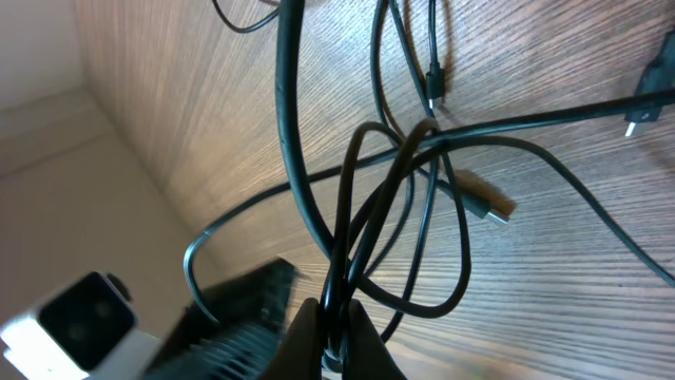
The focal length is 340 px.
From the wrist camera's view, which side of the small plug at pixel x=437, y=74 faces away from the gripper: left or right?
right
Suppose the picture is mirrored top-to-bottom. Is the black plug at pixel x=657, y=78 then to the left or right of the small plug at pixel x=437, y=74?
right
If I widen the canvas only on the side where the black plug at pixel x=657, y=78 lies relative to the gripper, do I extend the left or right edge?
right
